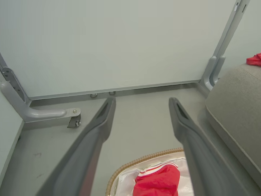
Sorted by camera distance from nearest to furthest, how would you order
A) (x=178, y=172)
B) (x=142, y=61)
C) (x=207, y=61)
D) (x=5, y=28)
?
(x=178, y=172) → (x=5, y=28) → (x=142, y=61) → (x=207, y=61)

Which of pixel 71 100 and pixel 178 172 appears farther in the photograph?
pixel 71 100

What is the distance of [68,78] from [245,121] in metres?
0.707

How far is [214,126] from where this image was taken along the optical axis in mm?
556

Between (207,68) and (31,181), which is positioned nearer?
(31,181)

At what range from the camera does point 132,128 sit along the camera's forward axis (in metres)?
0.623

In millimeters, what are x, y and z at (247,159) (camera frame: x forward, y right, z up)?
(418, 399, -211)

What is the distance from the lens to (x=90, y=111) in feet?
2.257

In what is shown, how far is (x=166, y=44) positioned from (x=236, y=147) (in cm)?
50.6

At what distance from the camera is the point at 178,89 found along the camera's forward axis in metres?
0.847

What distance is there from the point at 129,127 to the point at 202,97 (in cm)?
50.6

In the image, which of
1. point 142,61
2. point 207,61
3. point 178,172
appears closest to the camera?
point 178,172

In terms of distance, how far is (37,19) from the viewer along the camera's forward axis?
43.0 centimetres

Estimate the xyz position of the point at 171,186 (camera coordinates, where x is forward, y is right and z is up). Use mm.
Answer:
(336, 106, -229)

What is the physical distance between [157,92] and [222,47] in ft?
1.438

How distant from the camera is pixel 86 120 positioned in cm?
64.3

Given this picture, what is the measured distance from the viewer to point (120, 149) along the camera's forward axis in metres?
0.548

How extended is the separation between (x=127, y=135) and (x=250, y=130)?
45.2 centimetres

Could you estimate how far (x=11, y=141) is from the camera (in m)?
0.446

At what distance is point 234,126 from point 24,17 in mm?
804

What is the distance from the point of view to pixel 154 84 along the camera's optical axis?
2.460ft

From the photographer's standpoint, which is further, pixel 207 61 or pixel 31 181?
pixel 207 61

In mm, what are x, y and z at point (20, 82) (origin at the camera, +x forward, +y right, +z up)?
(563, -461, 65)
